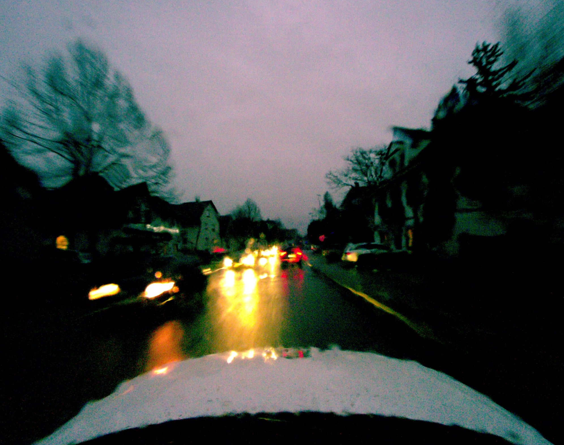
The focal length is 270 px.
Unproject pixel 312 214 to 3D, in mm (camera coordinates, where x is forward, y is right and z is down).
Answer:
(36863, 3996, -1022)

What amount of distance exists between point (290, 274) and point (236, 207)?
29.9 metres

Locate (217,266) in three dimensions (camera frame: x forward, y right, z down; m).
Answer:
(23.53, -5.60, 3.75)

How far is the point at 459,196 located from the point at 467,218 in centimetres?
140

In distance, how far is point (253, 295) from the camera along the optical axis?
8429mm

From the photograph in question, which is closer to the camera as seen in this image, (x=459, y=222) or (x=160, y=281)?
(x=160, y=281)

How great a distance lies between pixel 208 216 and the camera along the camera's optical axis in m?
53.1

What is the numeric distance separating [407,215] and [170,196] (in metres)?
16.0

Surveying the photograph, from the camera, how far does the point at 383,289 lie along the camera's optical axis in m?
8.32

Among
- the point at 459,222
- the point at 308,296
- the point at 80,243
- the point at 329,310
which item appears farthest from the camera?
the point at 80,243

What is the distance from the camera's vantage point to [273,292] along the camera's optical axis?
8.96 metres

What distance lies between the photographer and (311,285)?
10.5 m

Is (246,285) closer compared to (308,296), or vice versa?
(308,296)

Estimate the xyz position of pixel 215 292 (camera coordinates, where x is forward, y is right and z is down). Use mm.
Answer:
(9587, -2357, 2459)

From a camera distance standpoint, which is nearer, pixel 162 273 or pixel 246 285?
pixel 162 273

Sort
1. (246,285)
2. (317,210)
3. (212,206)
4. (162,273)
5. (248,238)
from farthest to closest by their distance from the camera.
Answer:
(212,206) → (248,238) → (317,210) → (246,285) → (162,273)

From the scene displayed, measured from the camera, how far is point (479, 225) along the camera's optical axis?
15.9 m

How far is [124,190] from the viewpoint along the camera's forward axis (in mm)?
12602

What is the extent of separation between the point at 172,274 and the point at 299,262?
570 inches

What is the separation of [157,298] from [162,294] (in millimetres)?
159

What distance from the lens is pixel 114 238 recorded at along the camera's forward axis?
82.9ft

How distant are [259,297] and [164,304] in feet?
8.97

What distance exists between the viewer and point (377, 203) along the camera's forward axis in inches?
1040
